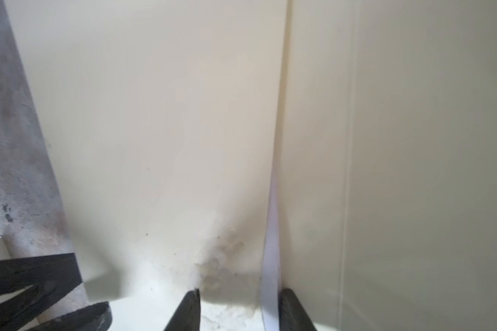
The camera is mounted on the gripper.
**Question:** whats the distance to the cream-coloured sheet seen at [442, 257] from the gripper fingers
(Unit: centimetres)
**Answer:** 7.0 cm.

